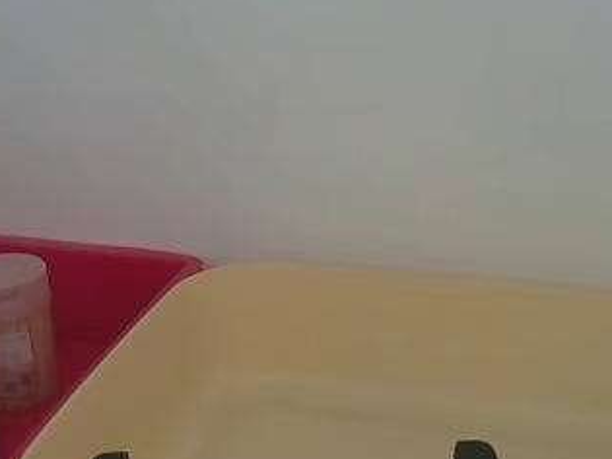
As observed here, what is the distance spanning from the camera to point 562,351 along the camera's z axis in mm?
412

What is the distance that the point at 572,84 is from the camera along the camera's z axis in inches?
15.35

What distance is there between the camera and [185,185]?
0.47 metres

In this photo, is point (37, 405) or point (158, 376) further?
point (37, 405)

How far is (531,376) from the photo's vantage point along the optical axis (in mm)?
422

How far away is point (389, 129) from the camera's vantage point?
0.42 meters

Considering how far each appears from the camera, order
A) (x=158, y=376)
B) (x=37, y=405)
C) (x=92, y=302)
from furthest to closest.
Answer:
1. (x=92, y=302)
2. (x=37, y=405)
3. (x=158, y=376)

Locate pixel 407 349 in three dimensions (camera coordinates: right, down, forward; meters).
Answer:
(0.057, 0.069, 0.435)

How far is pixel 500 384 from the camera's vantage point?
1.406 feet

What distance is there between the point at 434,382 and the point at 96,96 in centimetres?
26.1

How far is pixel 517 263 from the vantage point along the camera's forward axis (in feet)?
1.42

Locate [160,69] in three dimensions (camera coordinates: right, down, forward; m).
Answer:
(-0.084, -0.091, 0.444)

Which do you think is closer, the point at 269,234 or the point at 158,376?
the point at 158,376

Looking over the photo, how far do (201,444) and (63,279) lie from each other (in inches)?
6.20

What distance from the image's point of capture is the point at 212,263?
0.48 m

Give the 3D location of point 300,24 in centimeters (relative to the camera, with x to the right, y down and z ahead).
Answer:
(-0.4, -10.6, 41.1)

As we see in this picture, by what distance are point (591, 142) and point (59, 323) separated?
0.34m

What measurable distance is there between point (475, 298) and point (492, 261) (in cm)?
3.0

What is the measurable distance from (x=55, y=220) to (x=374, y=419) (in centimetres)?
24.4

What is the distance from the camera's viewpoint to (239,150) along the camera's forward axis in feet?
1.48

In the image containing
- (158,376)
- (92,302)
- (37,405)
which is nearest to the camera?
(158,376)

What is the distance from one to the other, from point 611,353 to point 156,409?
239mm

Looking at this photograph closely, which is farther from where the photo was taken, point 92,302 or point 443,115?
point 92,302
